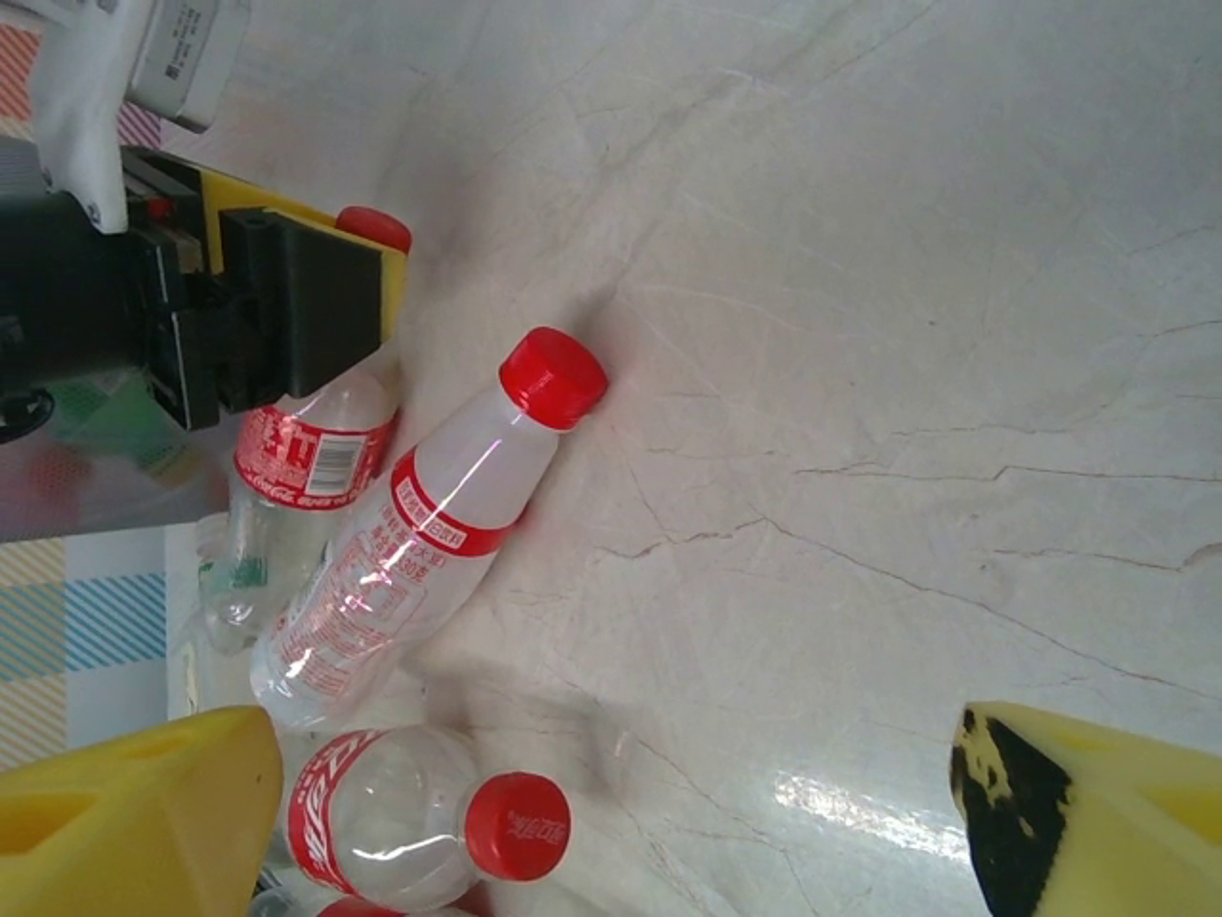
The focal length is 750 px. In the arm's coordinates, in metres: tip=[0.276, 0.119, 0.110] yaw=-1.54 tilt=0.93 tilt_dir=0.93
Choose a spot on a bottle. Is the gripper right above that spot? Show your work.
Bottle: pixel (422, 535)
Where the gripper would land: (952, 638)
Gap right in the image ≈ -0.158 m
Gap up in the image ≈ 0.021 m
Image right, in the arm's axes = (cos(yaw), sin(yaw)) = (cos(-1.54), sin(-1.54)) = (0.031, -1.000)
Image up, in the arm's axes = (-sin(yaw), cos(yaw)) = (1.000, 0.031)
Move = gap right * image right + gap up * image up = -0.158 * (0.031, -1.000) + 0.021 * (1.000, 0.031) = (0.016, 0.159) m
Goal = tip + move = (0.276, 0.119) + (0.016, 0.159) = (0.292, 0.278) m
Length of the move = sqrt(0.016^2 + 0.159^2) = 0.160 m
Lined up (within 0.02 m)? 0.160 >= 0.02, so no
